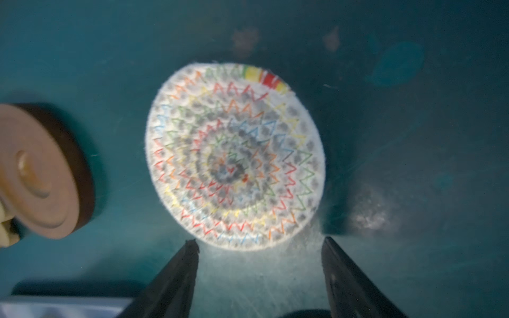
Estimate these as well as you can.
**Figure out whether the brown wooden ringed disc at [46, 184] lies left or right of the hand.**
left

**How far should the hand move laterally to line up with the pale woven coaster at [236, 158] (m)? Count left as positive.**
0.010

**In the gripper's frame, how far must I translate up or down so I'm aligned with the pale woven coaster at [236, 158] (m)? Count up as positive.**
0.037

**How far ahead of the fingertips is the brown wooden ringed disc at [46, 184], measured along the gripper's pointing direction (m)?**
0.060

